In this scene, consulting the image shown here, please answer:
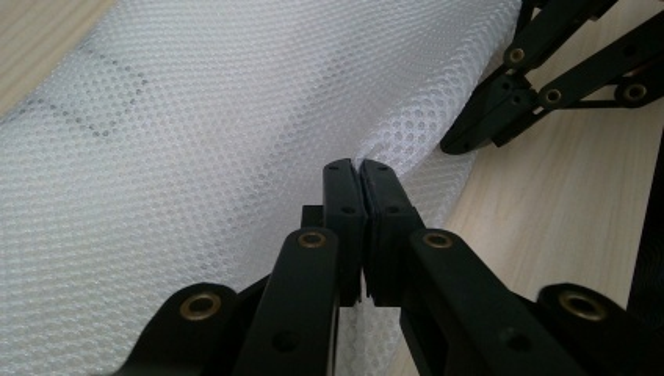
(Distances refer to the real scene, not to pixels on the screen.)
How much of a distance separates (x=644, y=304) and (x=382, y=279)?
17.6 centimetres

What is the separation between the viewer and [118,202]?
0.477 ft

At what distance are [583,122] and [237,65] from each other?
18.5cm

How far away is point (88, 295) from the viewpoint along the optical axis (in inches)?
5.23

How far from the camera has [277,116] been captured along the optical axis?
16.2 centimetres

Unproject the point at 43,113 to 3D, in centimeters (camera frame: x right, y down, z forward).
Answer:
(-13.4, -3.5, 15.6)

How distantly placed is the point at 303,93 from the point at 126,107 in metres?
0.083

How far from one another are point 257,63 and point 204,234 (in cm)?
8.9

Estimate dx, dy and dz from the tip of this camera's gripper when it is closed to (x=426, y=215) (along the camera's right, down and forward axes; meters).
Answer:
(0.031, 0.010, 0.034)

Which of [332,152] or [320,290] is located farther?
[332,152]

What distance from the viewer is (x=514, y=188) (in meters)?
0.164

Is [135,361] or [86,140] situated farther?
[86,140]

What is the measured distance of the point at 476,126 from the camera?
141 millimetres

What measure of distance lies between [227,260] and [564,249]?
0.151 m

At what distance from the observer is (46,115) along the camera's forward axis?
6.15 inches

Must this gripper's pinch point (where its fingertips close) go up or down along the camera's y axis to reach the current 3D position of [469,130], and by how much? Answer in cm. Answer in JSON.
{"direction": "up", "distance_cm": 2.6}

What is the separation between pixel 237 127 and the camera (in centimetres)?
15.9

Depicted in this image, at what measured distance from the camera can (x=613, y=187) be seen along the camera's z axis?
6.67 inches

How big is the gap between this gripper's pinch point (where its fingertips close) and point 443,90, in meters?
0.044

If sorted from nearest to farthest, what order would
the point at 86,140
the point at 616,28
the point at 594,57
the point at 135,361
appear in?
the point at 135,361, the point at 594,57, the point at 86,140, the point at 616,28

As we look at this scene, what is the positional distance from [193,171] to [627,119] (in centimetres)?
22.7

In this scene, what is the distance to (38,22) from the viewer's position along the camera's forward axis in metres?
0.173

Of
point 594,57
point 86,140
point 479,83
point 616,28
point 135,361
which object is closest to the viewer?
point 135,361

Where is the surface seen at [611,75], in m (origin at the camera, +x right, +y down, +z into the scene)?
(0.090, -0.036, 0.108)

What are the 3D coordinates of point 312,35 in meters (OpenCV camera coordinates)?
(-0.010, -0.080, 0.177)

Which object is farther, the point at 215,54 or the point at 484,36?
the point at 215,54

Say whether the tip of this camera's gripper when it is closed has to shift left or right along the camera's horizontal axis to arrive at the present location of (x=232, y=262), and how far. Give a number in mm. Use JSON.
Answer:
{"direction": "left", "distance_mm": 49}
